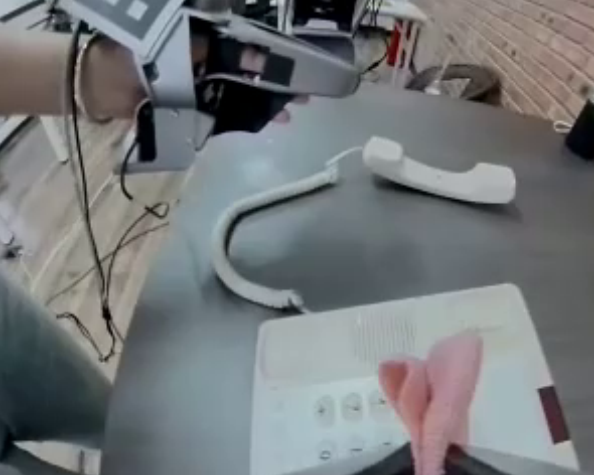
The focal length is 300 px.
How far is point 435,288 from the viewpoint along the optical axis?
0.272 metres

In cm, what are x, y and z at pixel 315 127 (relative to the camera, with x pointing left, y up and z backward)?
(-2.2, 17.6, -50.1)

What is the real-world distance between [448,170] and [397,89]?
0.298 metres

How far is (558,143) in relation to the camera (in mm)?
478

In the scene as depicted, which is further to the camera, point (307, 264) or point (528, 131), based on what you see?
point (528, 131)

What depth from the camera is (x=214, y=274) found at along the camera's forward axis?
12.34 inches

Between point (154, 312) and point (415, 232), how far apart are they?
279 millimetres

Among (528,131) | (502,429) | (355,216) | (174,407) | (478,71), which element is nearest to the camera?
(502,429)

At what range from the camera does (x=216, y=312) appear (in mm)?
283

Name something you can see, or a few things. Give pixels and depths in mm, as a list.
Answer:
- cloth [433,451]: 78 mm

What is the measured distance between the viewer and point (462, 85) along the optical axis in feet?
4.013

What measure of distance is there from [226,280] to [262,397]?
122 millimetres

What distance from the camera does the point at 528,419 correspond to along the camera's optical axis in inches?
4.77

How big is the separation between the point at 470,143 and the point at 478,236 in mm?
233

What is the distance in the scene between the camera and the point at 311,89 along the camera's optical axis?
21.3 cm

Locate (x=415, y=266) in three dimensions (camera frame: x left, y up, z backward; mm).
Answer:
(-119, -28, -293)

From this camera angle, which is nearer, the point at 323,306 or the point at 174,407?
the point at 174,407

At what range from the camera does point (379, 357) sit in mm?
191
